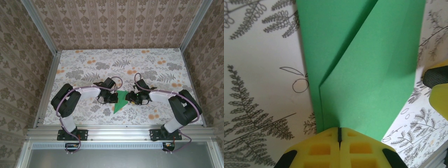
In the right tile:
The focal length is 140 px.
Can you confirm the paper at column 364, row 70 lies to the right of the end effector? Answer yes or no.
Yes.
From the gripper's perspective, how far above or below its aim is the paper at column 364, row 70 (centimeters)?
Up 4.2 cm.
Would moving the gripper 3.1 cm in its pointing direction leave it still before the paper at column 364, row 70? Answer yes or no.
No.
